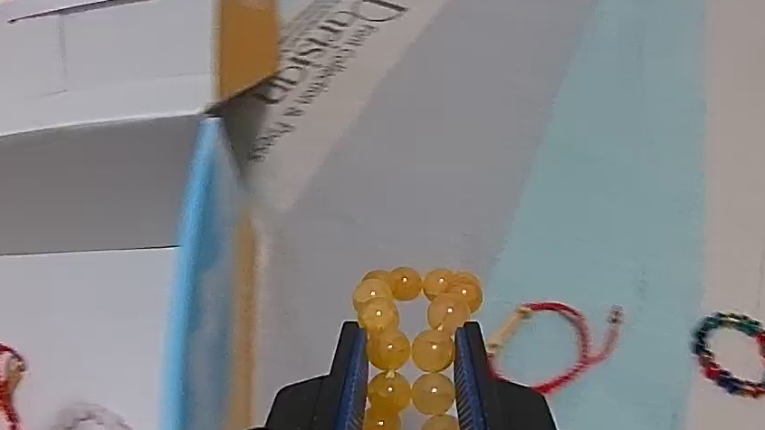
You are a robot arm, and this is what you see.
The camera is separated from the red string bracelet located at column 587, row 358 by 32.0 cm.
